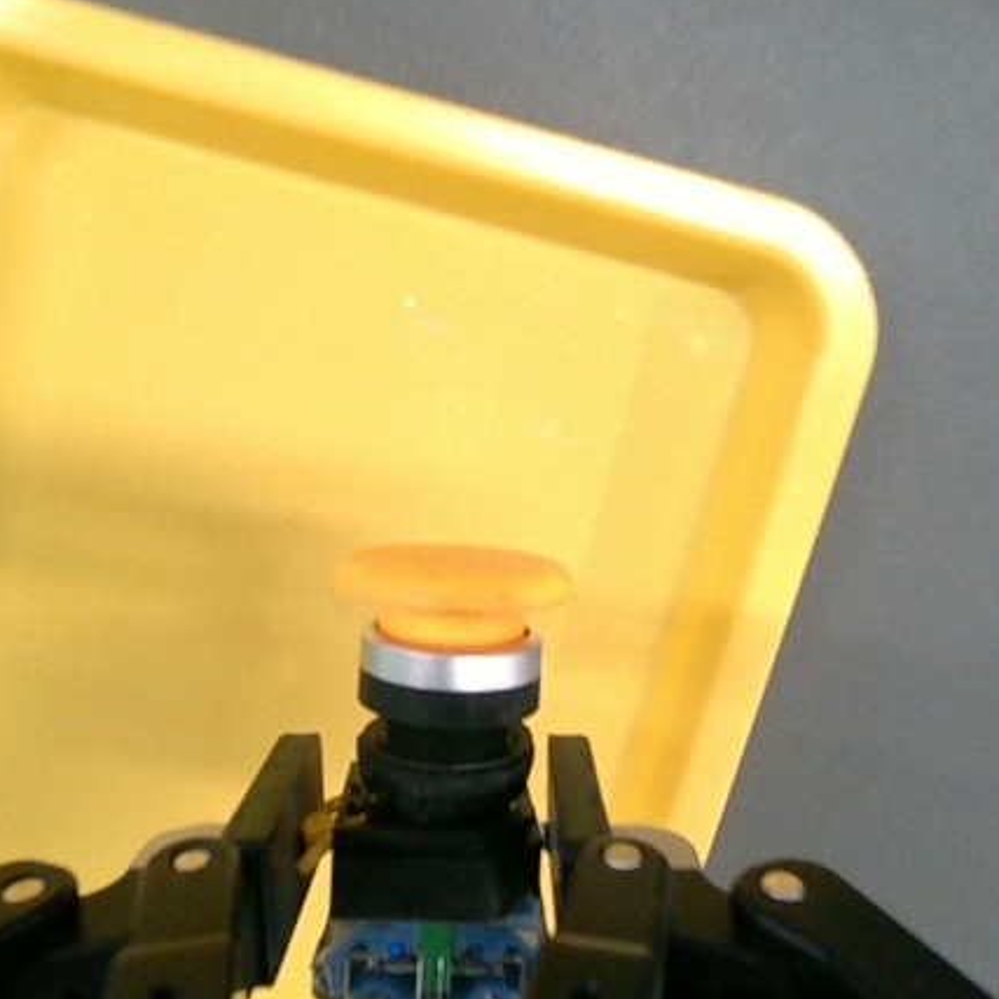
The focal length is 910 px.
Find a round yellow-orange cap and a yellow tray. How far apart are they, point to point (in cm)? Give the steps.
Round yellow-orange cap: at (448, 597), depth: about 13.6 cm
Yellow tray: at (188, 317), depth: about 25.3 cm
Offset in the image plane: about 9.9 cm
Depth offset = 25.3 - 13.6 = 11.7 cm
Total distance = sqrt(offset in the image plane^2 + depth offset^2) = sqrt(9.9^2 + 11.7^2) = 15.3 cm
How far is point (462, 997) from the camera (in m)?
0.13
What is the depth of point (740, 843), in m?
0.29
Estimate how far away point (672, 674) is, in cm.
26.9
